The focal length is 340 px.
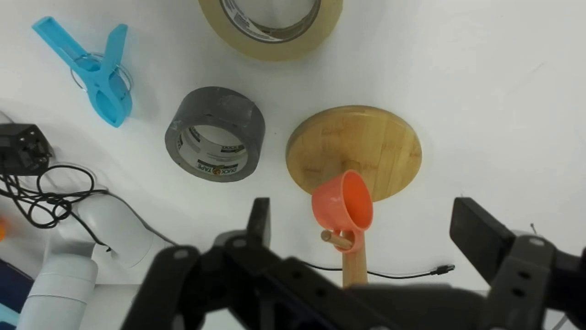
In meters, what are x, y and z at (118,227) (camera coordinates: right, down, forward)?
(-0.265, 0.094, 0.507)

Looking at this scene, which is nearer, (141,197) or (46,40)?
(46,40)

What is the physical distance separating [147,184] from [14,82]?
0.635 ft

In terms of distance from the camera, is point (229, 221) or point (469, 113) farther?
point (229, 221)

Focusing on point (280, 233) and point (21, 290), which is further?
point (21, 290)

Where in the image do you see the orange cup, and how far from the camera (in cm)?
[328,205], 30.7 cm

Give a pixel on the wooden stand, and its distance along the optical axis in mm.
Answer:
(375, 137), 363 mm

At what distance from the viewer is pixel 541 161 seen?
39.6 cm

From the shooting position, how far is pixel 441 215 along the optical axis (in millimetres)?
486

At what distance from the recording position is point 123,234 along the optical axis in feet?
1.691

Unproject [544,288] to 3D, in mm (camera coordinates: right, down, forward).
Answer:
(64, 32, 86)

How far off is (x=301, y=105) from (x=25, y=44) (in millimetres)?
288

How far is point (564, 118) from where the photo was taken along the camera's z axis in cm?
35.1

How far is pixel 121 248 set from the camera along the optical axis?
0.515 metres

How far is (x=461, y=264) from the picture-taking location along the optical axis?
1.871 feet

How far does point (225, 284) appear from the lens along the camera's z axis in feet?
0.376

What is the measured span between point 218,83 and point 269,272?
0.968ft

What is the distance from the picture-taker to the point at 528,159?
0.395m

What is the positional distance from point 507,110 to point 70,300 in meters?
0.571
